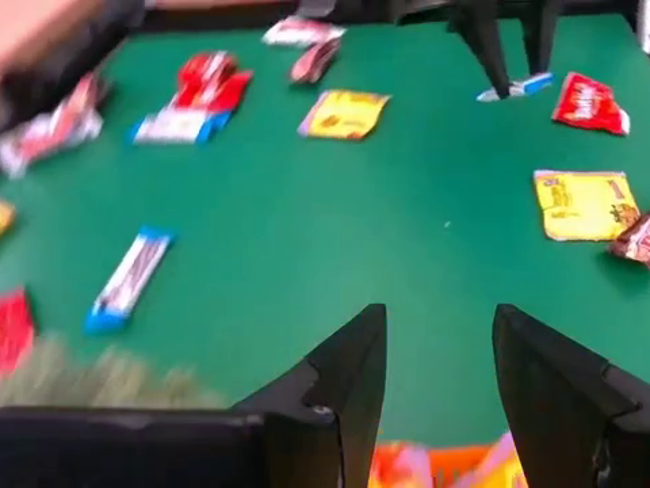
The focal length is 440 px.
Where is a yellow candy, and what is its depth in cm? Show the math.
Position in the image: (587, 198)
Endpoints: (540, 205), (635, 205)
Apparent size = 635 - 540 = 95 px
True size ≈ 7.5 cm
Distance = focal length · true size / apparent size = 440 · 7.5 / 95 = 34.7 cm
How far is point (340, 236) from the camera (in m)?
0.368
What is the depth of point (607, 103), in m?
0.448
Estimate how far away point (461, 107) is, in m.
0.472
